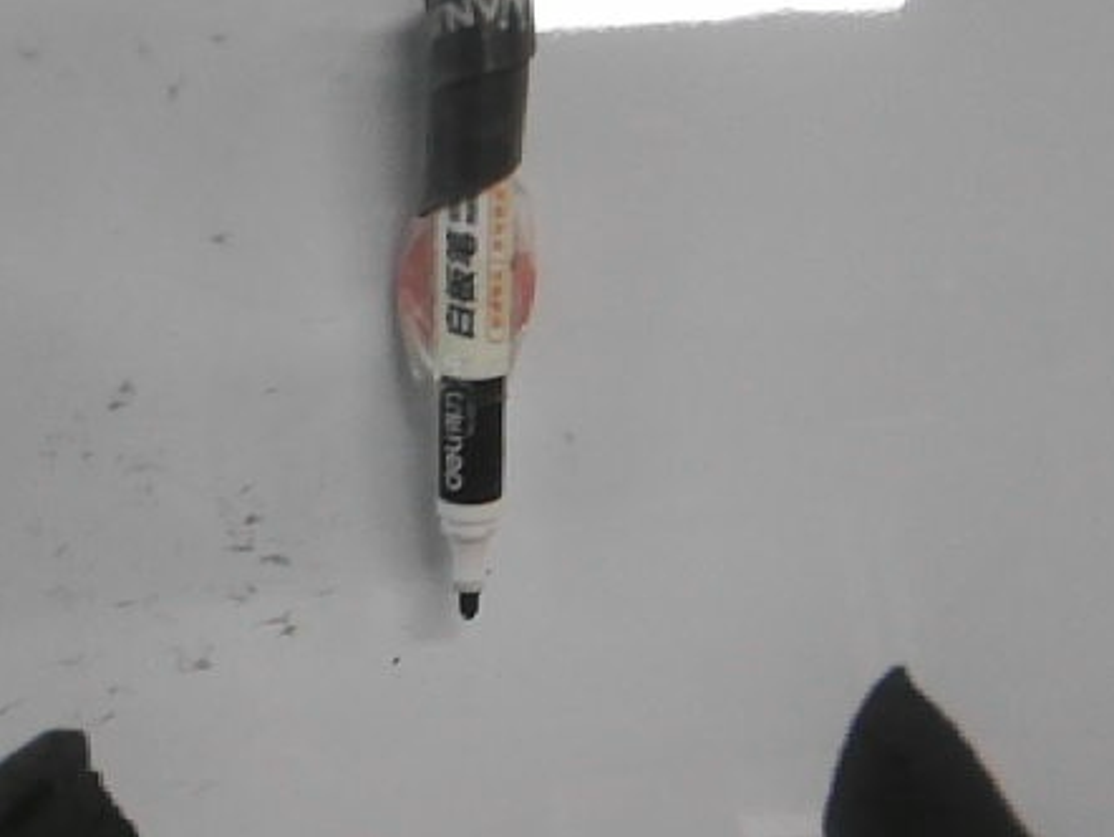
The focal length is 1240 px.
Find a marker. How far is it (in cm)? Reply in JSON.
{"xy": [467, 271], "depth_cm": 24.7}
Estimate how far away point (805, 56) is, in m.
0.259
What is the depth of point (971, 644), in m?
0.314
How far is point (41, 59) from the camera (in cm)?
24.9
